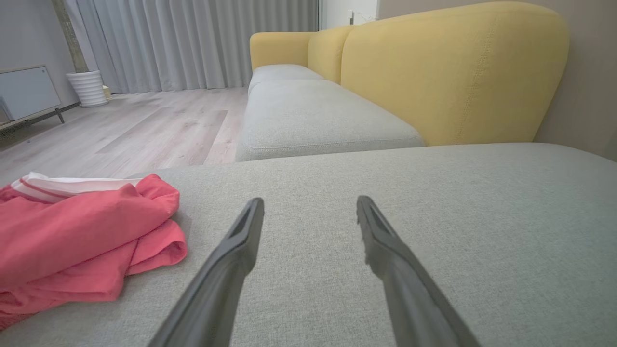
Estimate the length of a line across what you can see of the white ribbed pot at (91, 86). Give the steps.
True size ≈ 29.3 cm
Edges: (76, 92), (103, 83)
Size in pixels = sqrt((103 - 76)^2 + (92 - 83)^2) = 28 px
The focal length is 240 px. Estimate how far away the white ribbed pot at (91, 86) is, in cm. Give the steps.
Distance from the camera = focal length * true size / size in pixels = 240 * 29.3 / 28 = 251.1 cm
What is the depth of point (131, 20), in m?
2.915
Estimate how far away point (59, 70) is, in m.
2.348
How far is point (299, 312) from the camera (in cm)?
19.8
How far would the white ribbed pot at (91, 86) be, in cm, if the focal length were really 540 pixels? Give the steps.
Distance from the camera = focal length * true size / size in pixels = 540 * 29.3 / 28 = 565.1 cm
